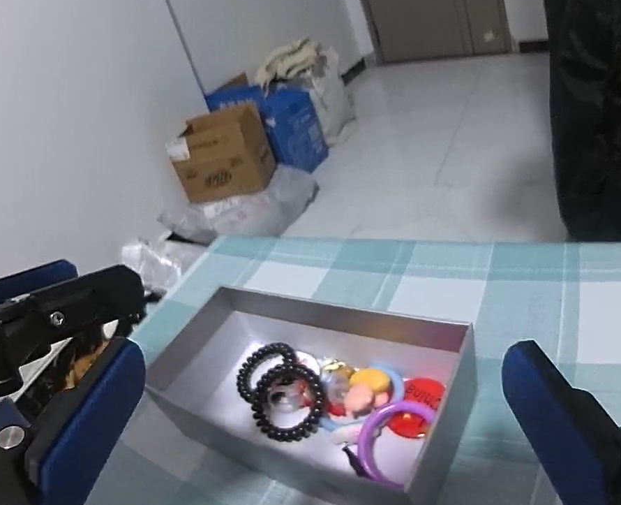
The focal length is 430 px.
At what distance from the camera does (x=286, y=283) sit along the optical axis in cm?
38.8

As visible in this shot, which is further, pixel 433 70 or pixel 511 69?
pixel 433 70

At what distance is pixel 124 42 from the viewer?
1.087 metres

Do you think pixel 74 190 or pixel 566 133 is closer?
pixel 566 133

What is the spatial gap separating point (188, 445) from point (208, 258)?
22.7 cm

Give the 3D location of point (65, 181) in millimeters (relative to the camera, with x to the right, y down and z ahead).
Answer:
(-652, -175, 1002)

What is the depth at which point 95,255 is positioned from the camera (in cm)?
110.2

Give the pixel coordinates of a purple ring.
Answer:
(388,438)

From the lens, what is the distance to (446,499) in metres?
0.191

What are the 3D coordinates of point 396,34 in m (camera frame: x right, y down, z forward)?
(0.507, -1.283, 2.282)

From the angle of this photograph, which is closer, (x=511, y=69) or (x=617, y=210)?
(x=617, y=210)

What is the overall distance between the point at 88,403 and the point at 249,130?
3.860 ft

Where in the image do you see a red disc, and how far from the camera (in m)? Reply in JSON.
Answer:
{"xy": [420, 397], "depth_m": 0.240}

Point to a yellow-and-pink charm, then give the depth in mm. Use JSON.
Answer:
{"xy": [368, 386], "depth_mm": 243}

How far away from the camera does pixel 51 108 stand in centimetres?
93.1

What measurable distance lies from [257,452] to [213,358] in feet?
0.364

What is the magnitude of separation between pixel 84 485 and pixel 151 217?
4.176 feet

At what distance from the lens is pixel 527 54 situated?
6.384 feet

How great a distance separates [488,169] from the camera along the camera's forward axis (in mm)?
1202

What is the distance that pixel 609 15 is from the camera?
0.263 metres
